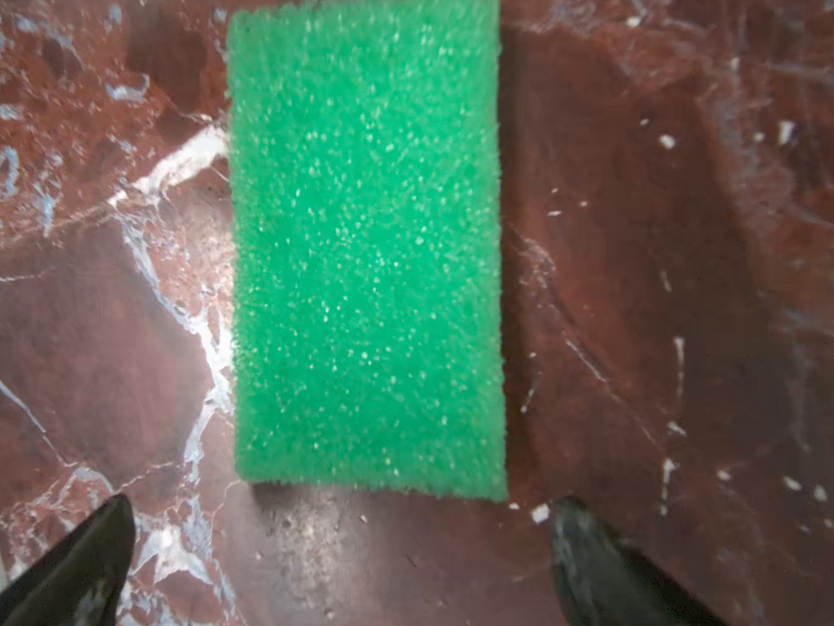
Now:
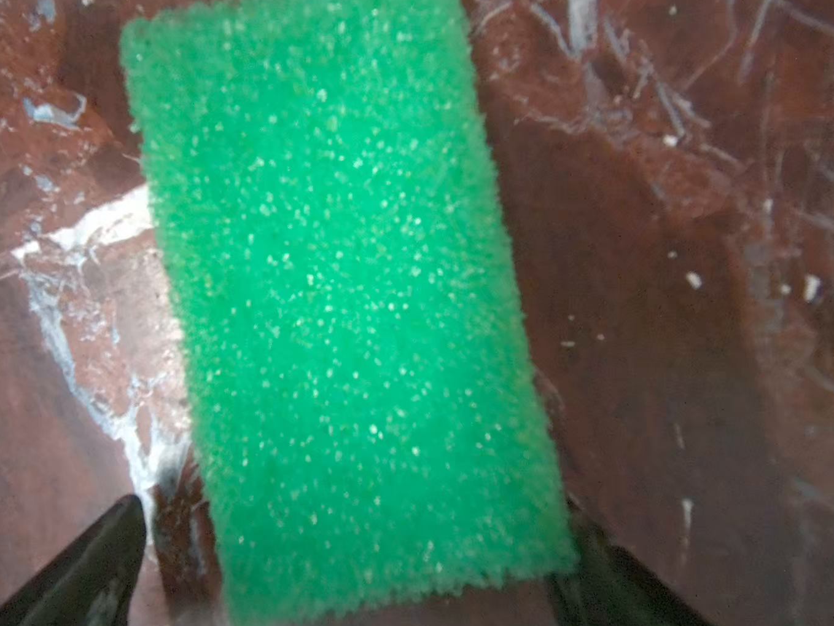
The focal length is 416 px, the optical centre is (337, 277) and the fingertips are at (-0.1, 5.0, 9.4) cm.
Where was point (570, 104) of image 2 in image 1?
[537, 7]
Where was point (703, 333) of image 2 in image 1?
[681, 187]
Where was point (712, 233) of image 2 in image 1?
[681, 97]
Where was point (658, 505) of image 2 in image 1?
[650, 345]
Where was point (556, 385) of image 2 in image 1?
[546, 250]
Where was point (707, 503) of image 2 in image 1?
[698, 338]
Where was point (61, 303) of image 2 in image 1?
[145, 234]
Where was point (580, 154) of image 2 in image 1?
[551, 49]
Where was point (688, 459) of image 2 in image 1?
[676, 301]
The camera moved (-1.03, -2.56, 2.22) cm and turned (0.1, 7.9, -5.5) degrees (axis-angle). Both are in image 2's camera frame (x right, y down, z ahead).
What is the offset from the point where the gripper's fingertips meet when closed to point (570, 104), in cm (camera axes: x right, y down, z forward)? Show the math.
Match in image 1: (537, 7)
Lens distortion: small
Without the rotation = (537, 7) rotated by (-0.1, -7.9, 5.5) degrees = (493, 40)
Disparity in x = 493 - 570 = -77 px
Pixels from centre = 493 - 337 = 156 px
Depth = (focal length · move right - pixels from centre · move ahead) / disparity = (416 · (-1.03) - 156 · 2.22) / (-77) = (-428.48 - 346.32) / (-77) = -774.8 / (-77) = 10.1 cm
Right of the camera ≈ 5.7 cm
Down from the camera ≈ -3.9 cm
From the fingertips = (right, down, depth) - fingertips = (5.7, -3.9, 10.1) - (-0.1, 5.0, 9.4) = (5.8, -8.9, 0.7) cm
Would the fingertips close on that exact spot? no
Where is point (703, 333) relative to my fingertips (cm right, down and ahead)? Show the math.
Match in image 1: (681, 187)
Lens distortion: small, but non-square pixels can throw off triangulation
Estimated depth ≈ 9.6 cm
Right of the camera = (x - centre x) · depth / focal length = (703 - 337) · 9.6 / 416 = 8.4 cm
Down from the camera = (y - centre y) · depth / focal length = (333 - 277) · 9.6 / 416 = 1.3 cm
From the fingertips = (right, down, depth) - fingertips = (8.4, 1.3, 9.6) - (-0.1, 5.0, 9.4) = (8.5, -3.7, 0.2) cm
Would the fingertips close on that exact spot? no
